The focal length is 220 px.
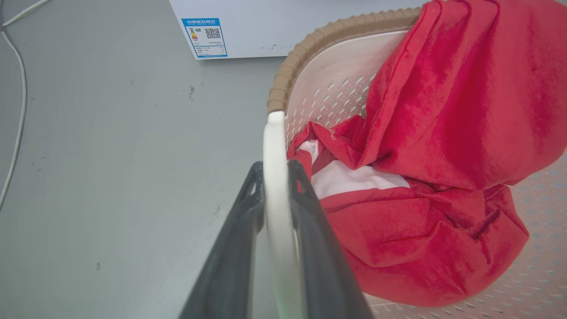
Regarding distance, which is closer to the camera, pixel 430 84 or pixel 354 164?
pixel 430 84

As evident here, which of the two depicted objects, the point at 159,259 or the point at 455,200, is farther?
the point at 159,259

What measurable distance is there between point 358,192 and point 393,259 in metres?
0.072

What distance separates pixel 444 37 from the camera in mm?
172

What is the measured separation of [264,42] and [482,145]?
0.448m

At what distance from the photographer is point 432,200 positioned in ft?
0.792

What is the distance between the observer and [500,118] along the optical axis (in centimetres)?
17.7

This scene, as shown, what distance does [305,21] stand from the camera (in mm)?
437

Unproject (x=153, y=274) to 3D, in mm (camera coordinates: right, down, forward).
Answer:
(-213, 201, 351)

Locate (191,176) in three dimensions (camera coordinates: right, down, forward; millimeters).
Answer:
(-206, 54, 489)

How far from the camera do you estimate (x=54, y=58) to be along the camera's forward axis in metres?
0.565

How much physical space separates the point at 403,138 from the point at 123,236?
48.6 centimetres

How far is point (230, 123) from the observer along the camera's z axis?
1.731 feet

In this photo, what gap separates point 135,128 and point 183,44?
26.0 centimetres

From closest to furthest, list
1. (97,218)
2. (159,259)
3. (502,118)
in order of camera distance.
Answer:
(502,118) → (159,259) → (97,218)

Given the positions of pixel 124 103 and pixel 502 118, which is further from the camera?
pixel 124 103

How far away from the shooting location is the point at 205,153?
0.506 meters

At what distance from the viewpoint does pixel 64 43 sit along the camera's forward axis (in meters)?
0.578

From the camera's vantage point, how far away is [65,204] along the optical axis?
46.6 centimetres

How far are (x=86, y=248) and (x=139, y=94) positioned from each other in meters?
0.362

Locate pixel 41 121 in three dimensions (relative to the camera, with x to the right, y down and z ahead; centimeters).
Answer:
(-61.0, -8.0, 51.7)

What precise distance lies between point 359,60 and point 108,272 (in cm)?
46.7

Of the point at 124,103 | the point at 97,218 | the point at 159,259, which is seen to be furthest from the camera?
the point at 124,103
